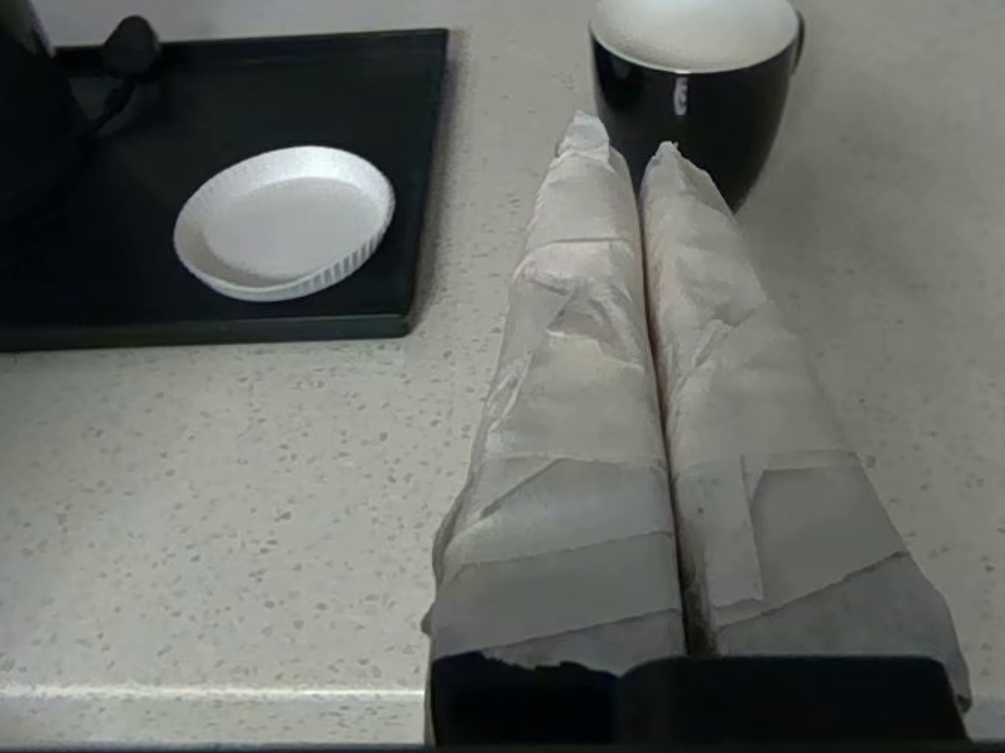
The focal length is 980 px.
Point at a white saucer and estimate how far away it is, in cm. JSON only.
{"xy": [284, 222], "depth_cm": 46.6}
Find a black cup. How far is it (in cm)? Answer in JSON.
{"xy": [698, 32], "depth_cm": 45.1}
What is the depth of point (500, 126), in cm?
52.3
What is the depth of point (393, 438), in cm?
37.4
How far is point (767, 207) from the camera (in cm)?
46.3
